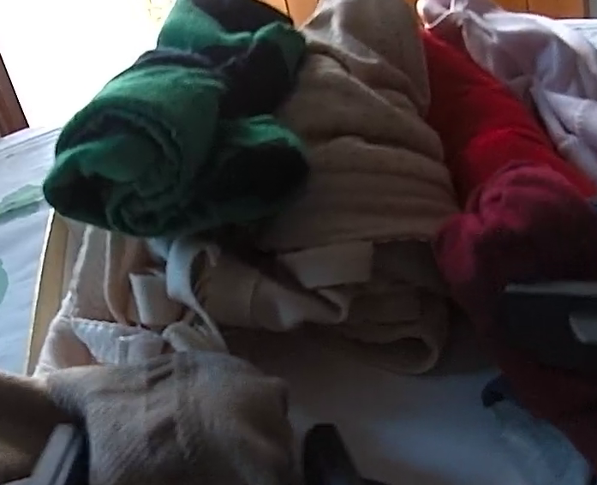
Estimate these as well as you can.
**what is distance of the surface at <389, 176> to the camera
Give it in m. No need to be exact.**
0.14

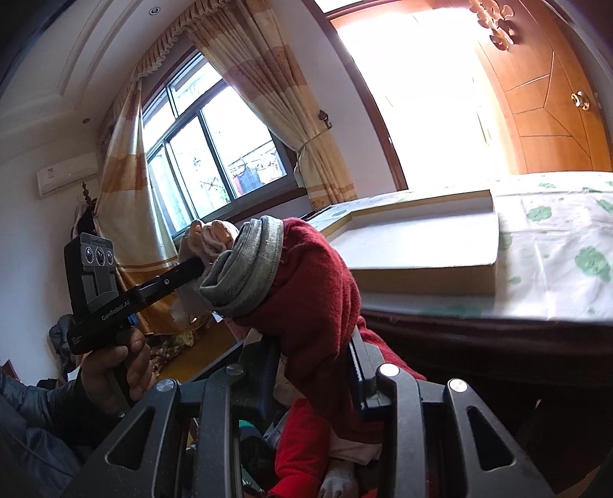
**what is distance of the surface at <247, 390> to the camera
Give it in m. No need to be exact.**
0.07

